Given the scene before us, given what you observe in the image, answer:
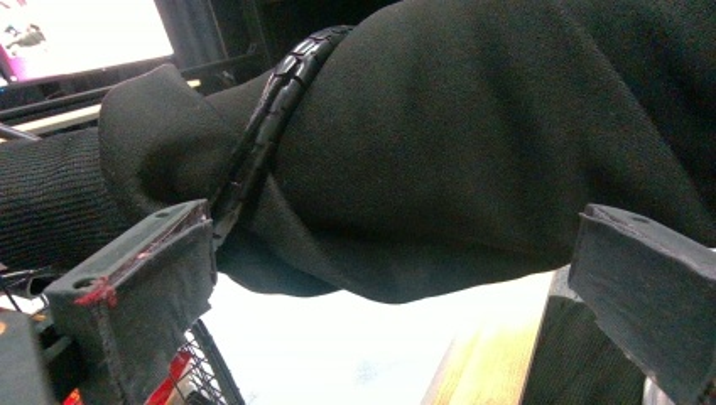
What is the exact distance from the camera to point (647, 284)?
6.9 centimetres

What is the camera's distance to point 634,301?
7.2cm

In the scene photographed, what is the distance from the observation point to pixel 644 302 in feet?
0.230
